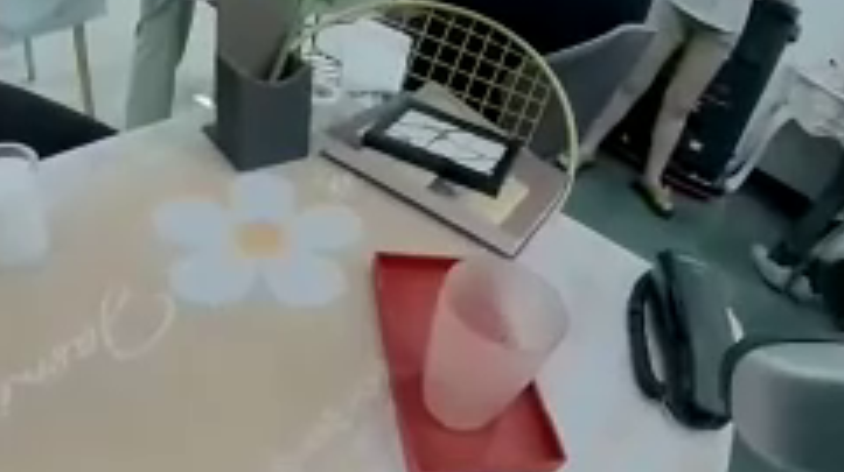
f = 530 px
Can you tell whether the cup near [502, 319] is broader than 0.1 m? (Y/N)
N
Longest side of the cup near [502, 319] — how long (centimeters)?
In the real world, the longest dimension of the cup near [502, 319] is about 10.8 cm.
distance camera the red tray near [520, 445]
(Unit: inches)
The z-distance from the camera to the red tray near [520, 445] is 12.8 in.
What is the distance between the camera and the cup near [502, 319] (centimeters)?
The cup near [502, 319] is at a depth of 32.3 cm.
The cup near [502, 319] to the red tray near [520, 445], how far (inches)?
Taking depth into account, the cup near [502, 319] and the red tray near [520, 445] are 3.4 in apart.
